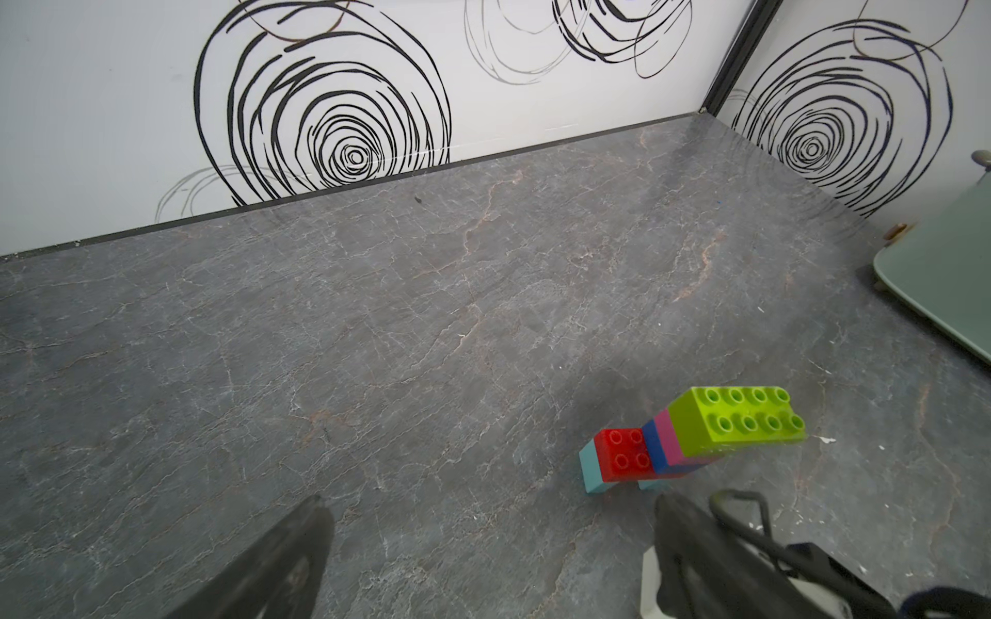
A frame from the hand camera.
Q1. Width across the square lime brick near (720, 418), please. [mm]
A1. ~34 mm.

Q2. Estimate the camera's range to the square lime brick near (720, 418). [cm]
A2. ~20.0 cm.

